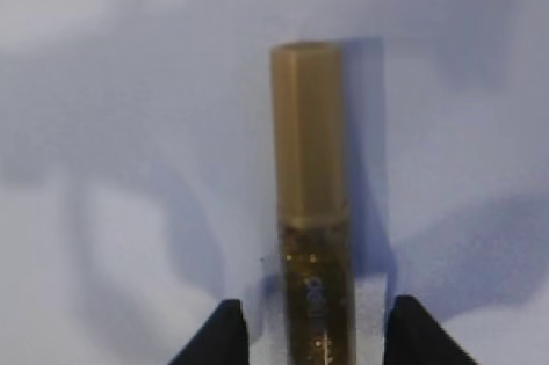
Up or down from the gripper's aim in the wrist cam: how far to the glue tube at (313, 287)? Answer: 0.5 inches up
